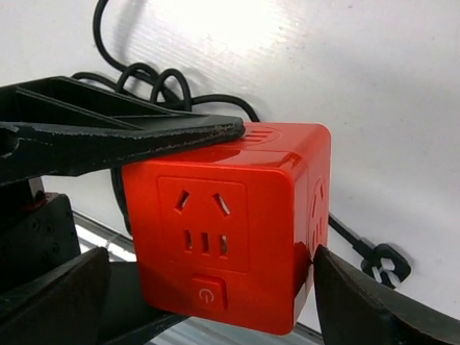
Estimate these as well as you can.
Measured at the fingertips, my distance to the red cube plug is 0.03m.
